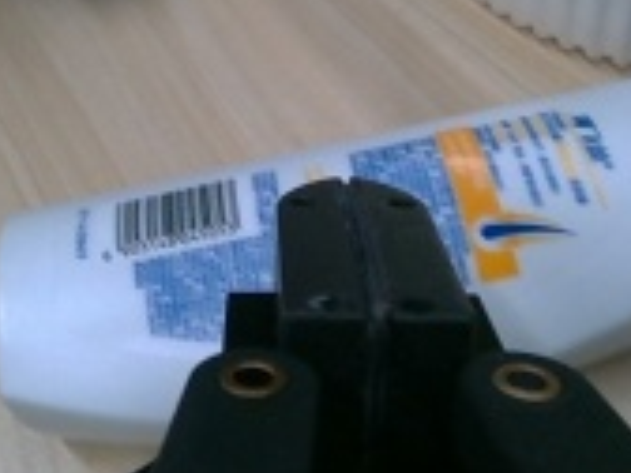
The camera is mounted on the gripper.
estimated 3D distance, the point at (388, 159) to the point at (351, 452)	10 centimeters.
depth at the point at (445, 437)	8 centimeters.
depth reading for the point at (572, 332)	16 centimeters.
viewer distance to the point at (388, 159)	17 centimeters.
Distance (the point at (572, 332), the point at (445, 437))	9 centimeters.
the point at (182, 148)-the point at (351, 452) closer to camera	The point at (351, 452).
